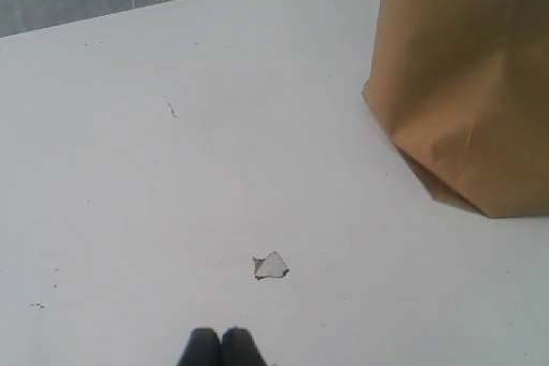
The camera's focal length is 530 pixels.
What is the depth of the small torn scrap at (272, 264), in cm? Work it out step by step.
Real span ≈ 1.9 cm
Endpoints: (255, 266), (286, 263)
Span in the image = √((286 - 255)² + (266 - 263)²) = 31 px
Depth = focal length × real span / span in the image = 530 × 1.9 / 31 = 32.5 cm
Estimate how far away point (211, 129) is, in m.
0.439
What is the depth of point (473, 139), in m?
0.320
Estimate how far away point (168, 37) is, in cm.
58.8
